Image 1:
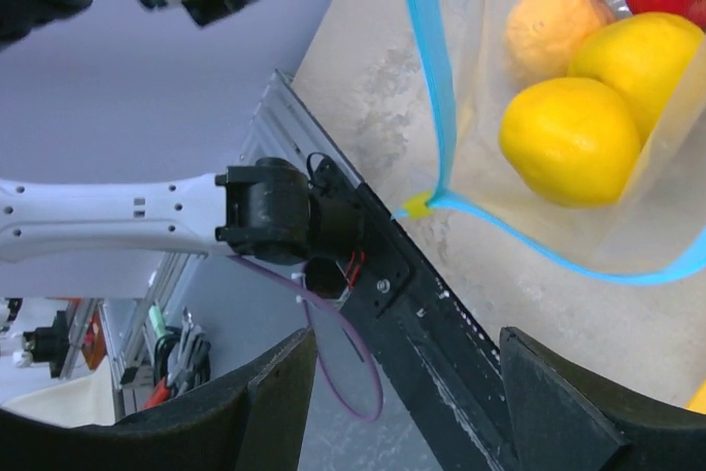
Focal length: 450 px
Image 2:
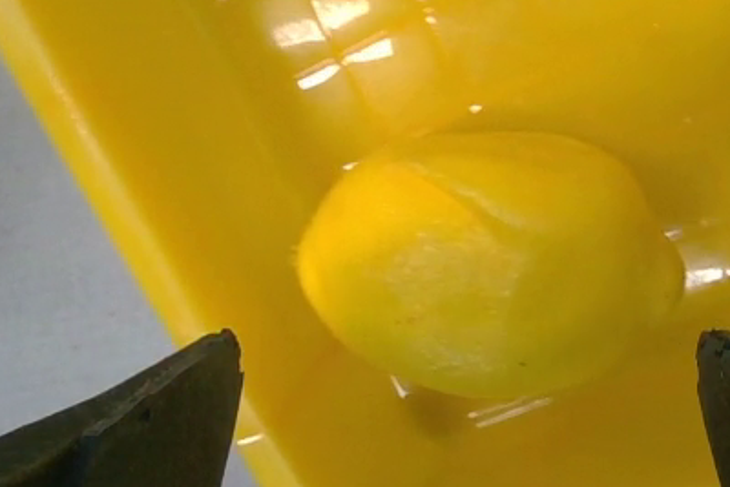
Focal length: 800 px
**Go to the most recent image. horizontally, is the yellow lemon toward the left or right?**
right

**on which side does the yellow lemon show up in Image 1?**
right

